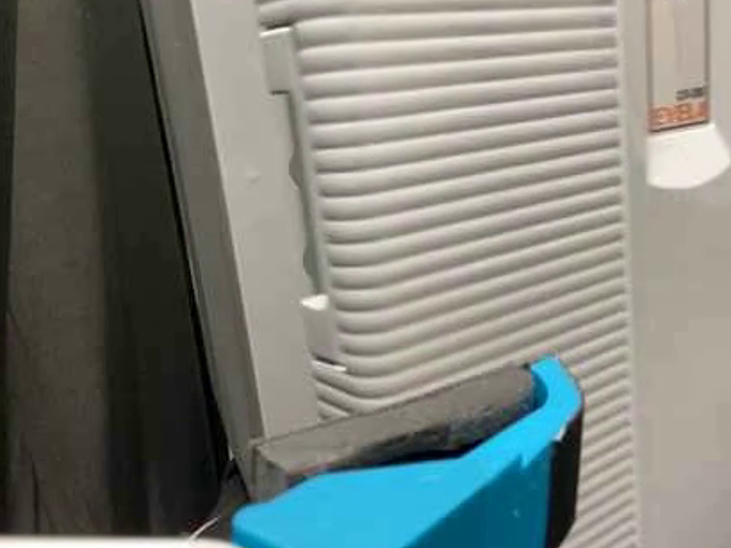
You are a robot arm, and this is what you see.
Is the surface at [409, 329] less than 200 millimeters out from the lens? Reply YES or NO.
NO
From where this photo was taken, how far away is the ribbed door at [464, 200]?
Approximately 235 millimeters
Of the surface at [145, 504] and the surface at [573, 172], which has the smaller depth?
The surface at [573, 172]
